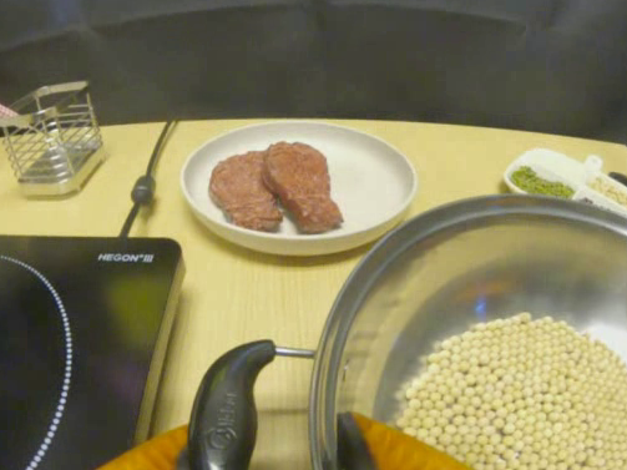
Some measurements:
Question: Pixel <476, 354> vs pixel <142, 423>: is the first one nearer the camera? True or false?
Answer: False.

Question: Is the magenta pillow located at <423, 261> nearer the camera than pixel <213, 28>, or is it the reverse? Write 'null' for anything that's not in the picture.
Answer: null

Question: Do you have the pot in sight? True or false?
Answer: True.

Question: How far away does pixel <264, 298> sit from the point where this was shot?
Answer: 11.5 inches.

